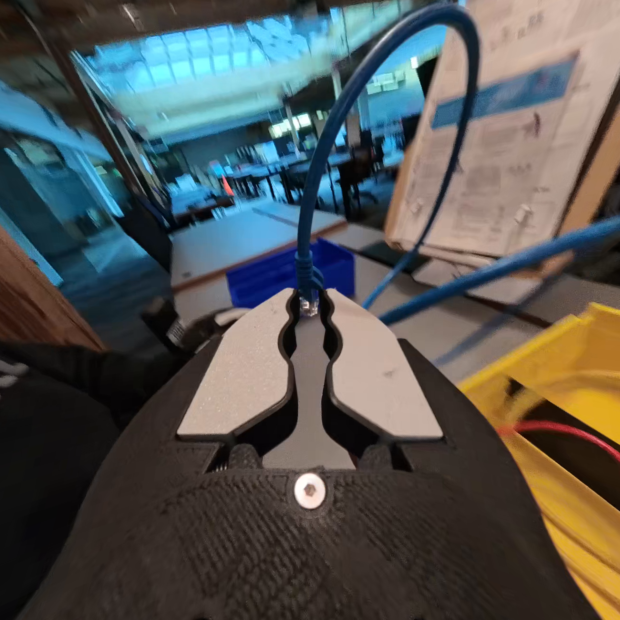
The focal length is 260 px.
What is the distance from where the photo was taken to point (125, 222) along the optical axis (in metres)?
1.274

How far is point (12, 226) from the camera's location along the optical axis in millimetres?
3997

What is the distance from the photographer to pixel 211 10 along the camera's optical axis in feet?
13.132

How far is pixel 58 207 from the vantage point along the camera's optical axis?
4.545 m

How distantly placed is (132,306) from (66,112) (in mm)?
4811

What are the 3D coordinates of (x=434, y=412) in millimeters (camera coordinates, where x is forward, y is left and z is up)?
(69, -33, -27)

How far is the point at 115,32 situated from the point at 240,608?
6108 millimetres

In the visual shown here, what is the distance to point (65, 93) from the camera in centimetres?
452.7

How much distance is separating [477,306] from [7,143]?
660.9 cm

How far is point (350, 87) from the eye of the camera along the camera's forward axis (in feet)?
0.287

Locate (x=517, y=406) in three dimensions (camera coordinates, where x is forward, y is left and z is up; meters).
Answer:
(0.261, -0.208, -0.097)

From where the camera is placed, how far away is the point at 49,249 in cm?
444.1

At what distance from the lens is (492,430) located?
6.5cm

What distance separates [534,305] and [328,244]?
0.457m

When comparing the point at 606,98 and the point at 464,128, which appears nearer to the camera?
the point at 464,128

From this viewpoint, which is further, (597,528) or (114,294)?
(114,294)

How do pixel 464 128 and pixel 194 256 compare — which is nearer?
pixel 464 128

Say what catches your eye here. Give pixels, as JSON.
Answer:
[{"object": "blue ethernet cord", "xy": [325, 136]}]
